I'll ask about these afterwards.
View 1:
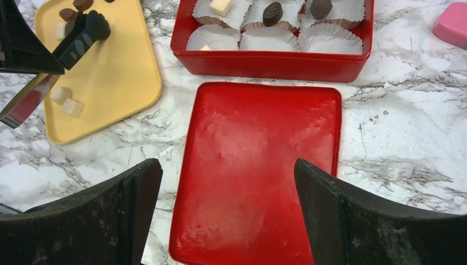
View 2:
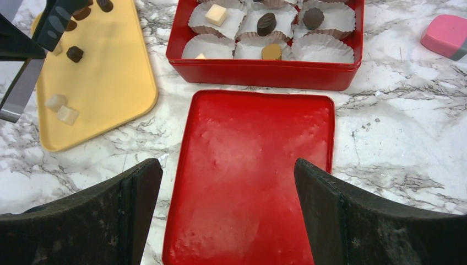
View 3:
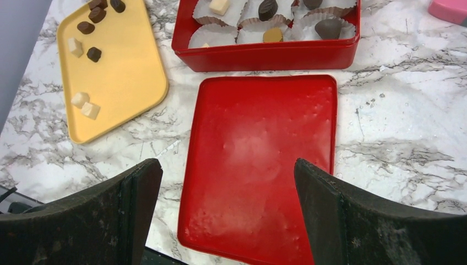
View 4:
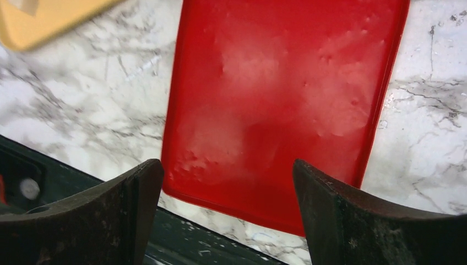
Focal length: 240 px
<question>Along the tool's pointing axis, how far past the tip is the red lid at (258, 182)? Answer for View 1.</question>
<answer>About 71 mm</answer>
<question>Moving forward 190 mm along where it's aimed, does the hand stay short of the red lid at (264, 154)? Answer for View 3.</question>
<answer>No</answer>
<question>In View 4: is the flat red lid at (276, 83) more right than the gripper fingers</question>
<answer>Yes</answer>
